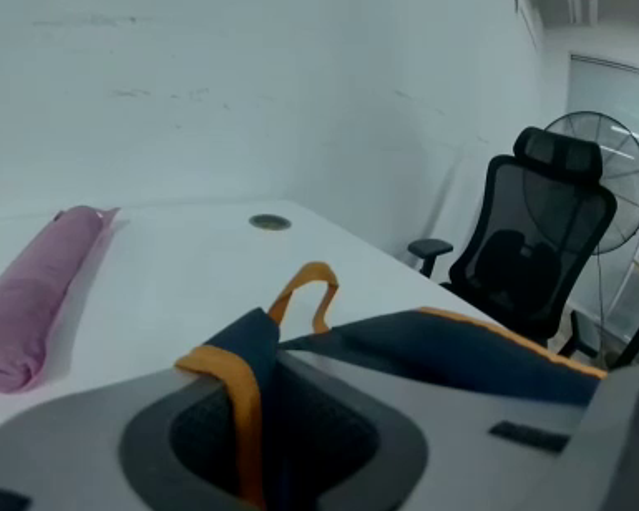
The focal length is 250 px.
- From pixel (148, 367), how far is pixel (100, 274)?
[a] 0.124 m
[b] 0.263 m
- a
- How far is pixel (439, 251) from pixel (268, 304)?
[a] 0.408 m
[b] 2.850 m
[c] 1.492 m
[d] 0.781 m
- d
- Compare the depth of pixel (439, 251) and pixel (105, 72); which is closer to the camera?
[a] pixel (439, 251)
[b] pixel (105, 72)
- b
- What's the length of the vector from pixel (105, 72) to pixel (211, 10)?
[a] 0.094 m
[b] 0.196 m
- b
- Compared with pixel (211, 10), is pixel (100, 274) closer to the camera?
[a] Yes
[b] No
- a
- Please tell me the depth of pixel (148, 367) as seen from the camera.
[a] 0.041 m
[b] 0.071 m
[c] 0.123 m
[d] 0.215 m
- c
